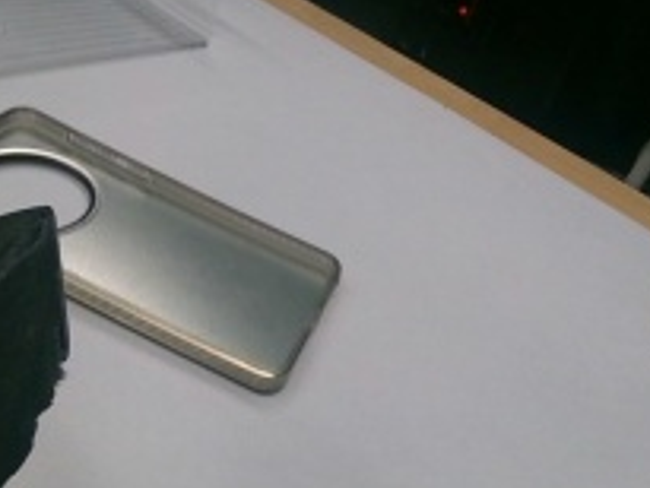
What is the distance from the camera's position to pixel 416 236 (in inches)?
13.59

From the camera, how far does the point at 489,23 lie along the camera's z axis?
6.301 feet

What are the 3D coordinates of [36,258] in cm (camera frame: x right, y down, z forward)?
(-3.5, 0.2, 8.3)

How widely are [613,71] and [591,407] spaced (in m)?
1.54

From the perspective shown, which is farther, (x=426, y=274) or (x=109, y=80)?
(x=109, y=80)

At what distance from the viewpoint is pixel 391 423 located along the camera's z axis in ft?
0.81

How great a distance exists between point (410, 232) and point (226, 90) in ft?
0.48

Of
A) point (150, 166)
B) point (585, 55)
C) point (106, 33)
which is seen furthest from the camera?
point (585, 55)

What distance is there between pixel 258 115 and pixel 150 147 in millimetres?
78

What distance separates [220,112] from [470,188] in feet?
0.49

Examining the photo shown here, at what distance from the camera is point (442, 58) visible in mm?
2040

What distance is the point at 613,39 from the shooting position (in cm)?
160.7

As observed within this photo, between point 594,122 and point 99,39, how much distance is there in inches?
60.37

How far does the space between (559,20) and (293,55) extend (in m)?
1.41

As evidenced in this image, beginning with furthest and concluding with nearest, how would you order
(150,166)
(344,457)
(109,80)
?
(109,80), (150,166), (344,457)

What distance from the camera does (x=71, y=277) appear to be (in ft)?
0.82

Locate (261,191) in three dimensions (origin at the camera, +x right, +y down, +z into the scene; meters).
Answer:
(-0.031, -0.026, 0.333)

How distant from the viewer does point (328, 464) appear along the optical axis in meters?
0.23

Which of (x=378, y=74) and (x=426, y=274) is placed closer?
(x=426, y=274)

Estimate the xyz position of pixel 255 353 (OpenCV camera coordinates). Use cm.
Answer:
(-2.5, 3.9, 25.3)

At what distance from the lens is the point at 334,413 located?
0.24 m

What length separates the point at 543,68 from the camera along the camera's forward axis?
173.1 centimetres

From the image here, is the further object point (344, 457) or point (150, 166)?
point (150, 166)
